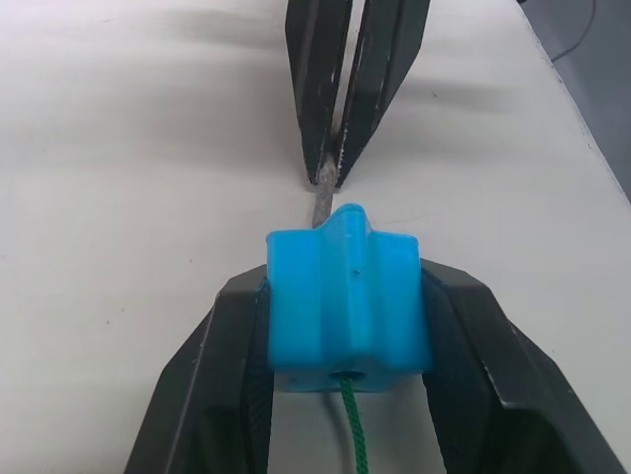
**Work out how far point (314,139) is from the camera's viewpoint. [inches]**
4.3

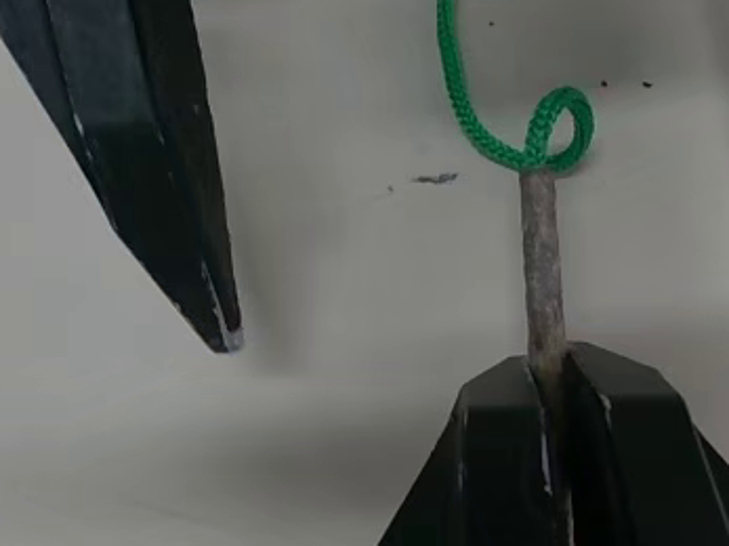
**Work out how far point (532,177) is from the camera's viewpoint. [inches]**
4.3

